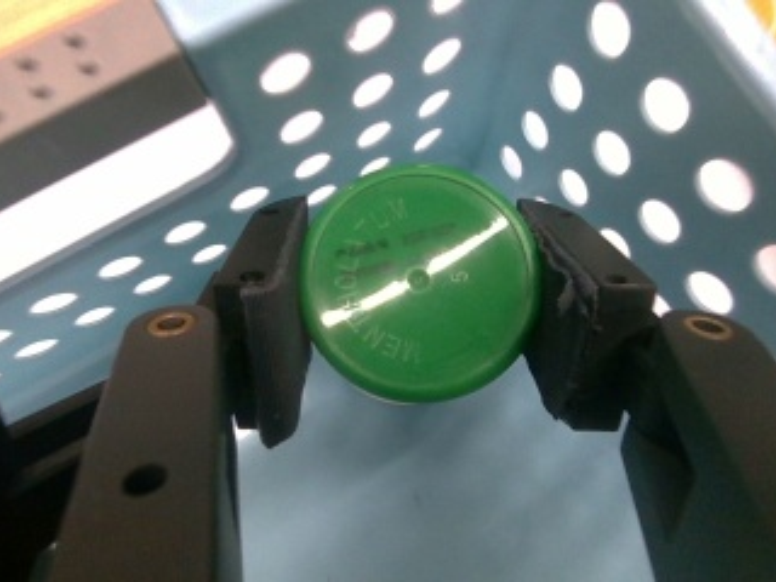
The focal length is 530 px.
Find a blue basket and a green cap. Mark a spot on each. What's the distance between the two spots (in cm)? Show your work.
Blue basket: pixel (631, 110), depth ≈ 8.6 cm
Green cap: pixel (420, 265), depth ≈ 8.1 cm
Difference in the image plane ≈ 4.4 cm
Depth difference = 8.6 - 8.1 = 0.5 cm
Total distance = √(difference in the image plane² + depth difference²) = √(4.4² + 0.5²) = 4.4 cm
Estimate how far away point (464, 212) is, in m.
0.083
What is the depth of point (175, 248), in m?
0.112
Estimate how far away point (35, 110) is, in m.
0.065
